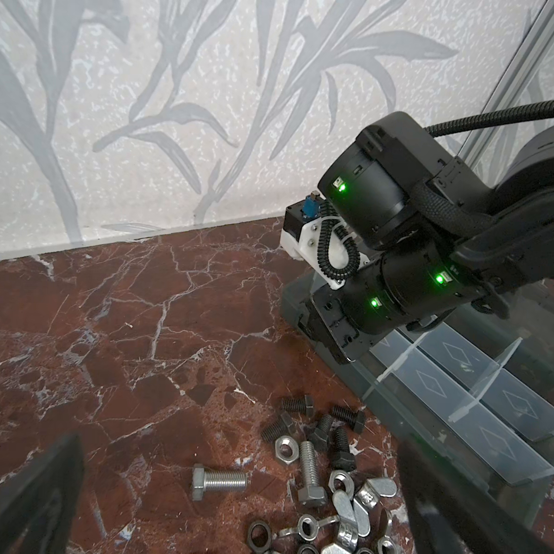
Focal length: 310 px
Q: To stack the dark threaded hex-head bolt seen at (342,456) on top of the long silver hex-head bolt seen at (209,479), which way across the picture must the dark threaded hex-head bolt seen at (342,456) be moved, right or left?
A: left
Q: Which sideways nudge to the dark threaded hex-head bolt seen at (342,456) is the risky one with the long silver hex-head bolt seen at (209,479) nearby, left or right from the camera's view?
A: left
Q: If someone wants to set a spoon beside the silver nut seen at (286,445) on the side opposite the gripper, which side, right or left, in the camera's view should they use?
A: right
